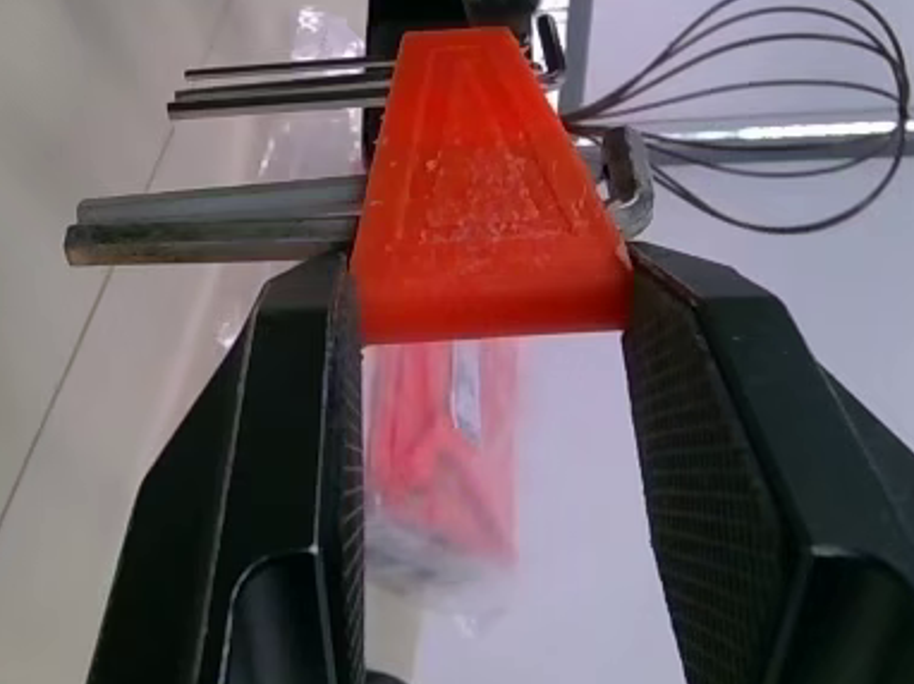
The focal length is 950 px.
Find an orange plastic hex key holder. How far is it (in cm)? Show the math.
Location: (486, 237)
Edges: (366, 190), (588, 176)
Span in the image = √((588 − 366)² + (190 − 176)²) = 222 px
True span ≈ 2.4 cm
Depth = focal length × true span ÷ span in the image = 950 × 2.4 ÷ 222 = 10.3 cm
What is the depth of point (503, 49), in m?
0.112
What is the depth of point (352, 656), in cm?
6.5
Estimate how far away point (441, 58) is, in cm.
11.3
